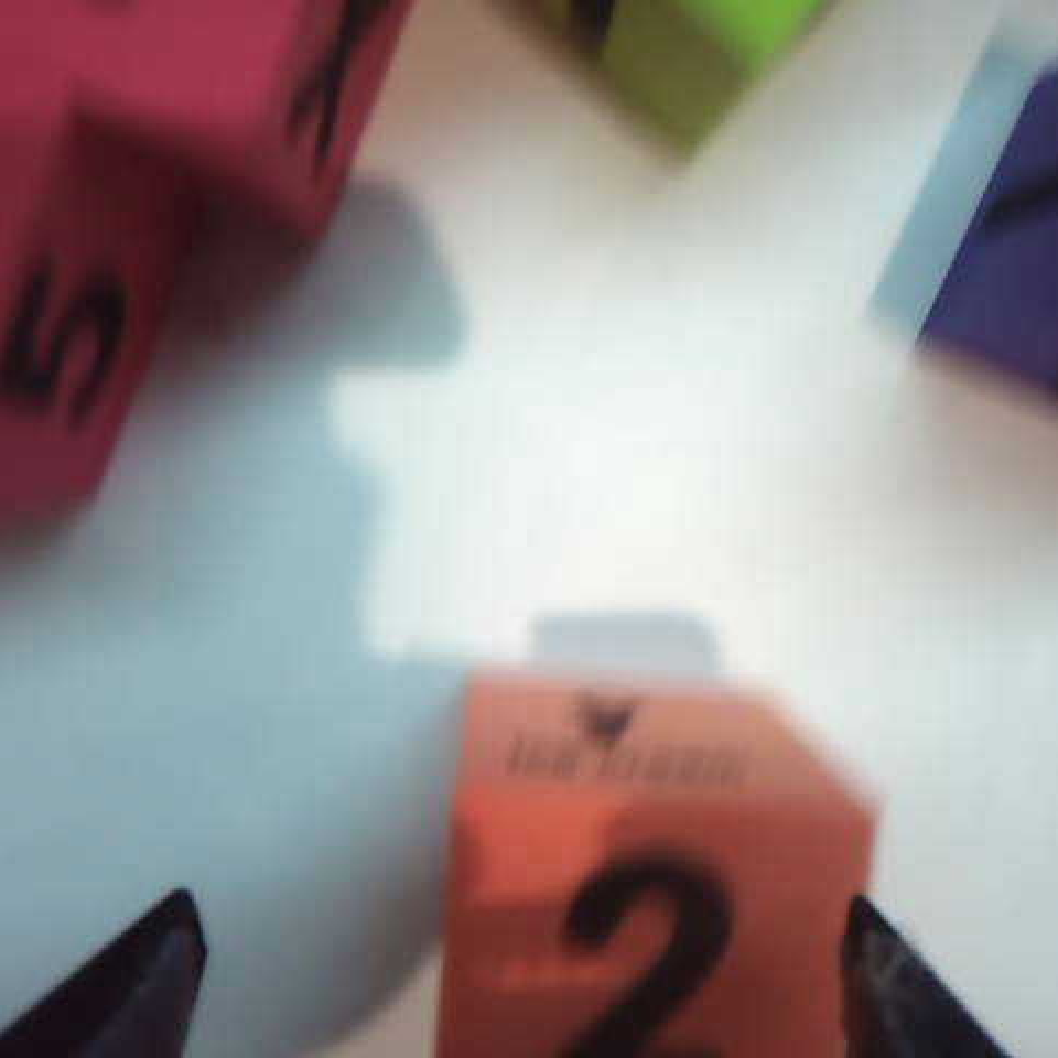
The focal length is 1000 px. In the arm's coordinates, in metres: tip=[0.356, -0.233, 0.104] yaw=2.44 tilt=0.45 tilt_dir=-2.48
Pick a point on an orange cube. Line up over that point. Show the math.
Orange cube: at (657, 854)
Spot straight below the gripper: (518, 856)
Gap right in the image ≈ 0.016 m
Gap up in the image ≈ -0.001 m
Image right, in the arm's axes = (cos(yaw), sin(yaw)) = (cos(2.44), sin(2.44)) = (-0.764, 0.645)
Image up, in the arm's axes = (-sin(yaw), cos(yaw)) = (-0.645, -0.764)
Move = gap right × image right + gap up × image up = 0.016 × (-0.764, 0.645) + (-0.001) × (-0.645, -0.764) = (-0.012, 0.011) m
Target = tip + move = (0.356, -0.233) + (-0.012, 0.011) = (0.344, -0.222) m
Distance to move = √((-0.012)² + 0.011²) = 0.016 m
Lined up already (within 0.02 m)? 0.016 < 0.02, so yes
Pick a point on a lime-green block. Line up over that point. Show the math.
Lime-green block: at (682, 56)
Spot straight below the gripper: (518, 856)
Gap right in the image ≈ 0.019 m
Gap up in the image ≈ 0.094 m
Image right, in the arm's axes = (cos(yaw), sin(yaw)) = (cos(2.44), sin(2.44)) = (-0.764, 0.645)
Image up, in the arm's axes = (-sin(yaw), cos(yaw)) = (-0.645, -0.764)
Move = gap right × image right + gap up × image up = 0.019 × (-0.764, 0.645) + 0.094 × (-0.645, -0.764) = (-0.075, -0.060) m
Target = tip + move = (0.356, -0.233) + (-0.075, -0.060) = (0.281, -0.293) m
Distance to move = √((-0.075)² + (-0.060)²) = 0.096 m
Lined up already (within 0.02 m)? 0.096 ≥ 0.02, so no
